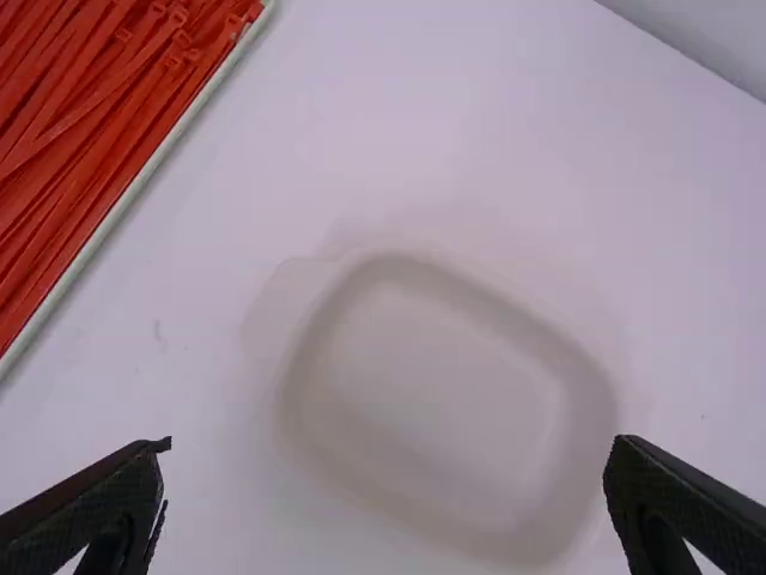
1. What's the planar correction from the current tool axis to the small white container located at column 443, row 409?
34 mm right, then 115 mm down
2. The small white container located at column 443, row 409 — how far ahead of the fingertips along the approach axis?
156 mm
